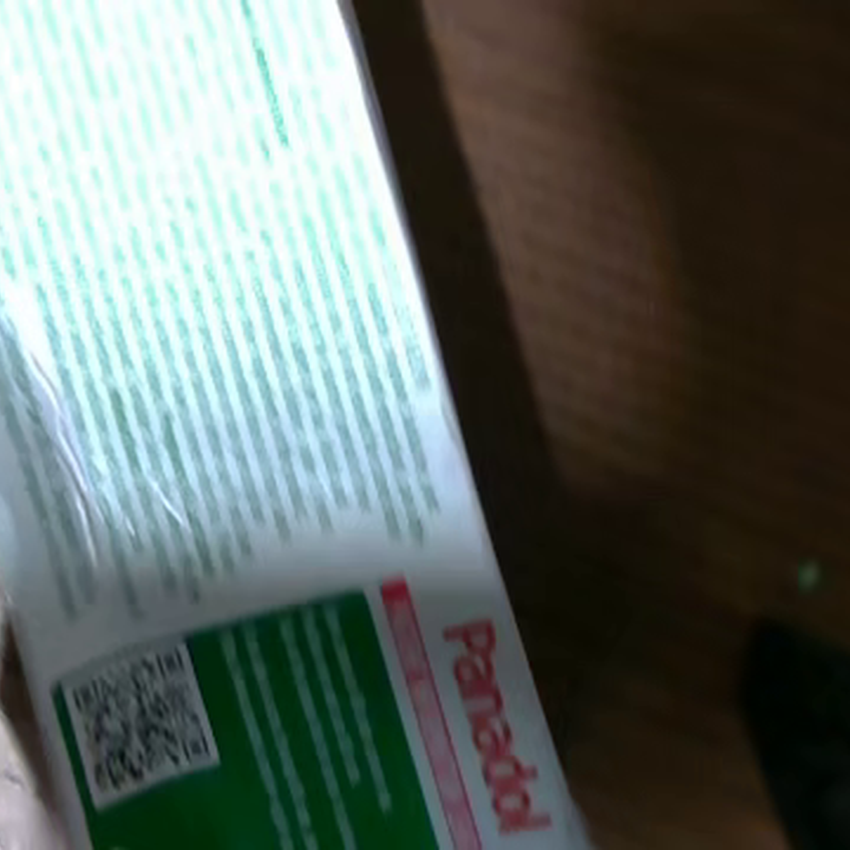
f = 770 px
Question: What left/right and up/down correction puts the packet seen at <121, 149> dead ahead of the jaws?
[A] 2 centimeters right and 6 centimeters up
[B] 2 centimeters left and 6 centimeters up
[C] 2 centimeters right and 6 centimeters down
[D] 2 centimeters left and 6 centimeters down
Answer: B

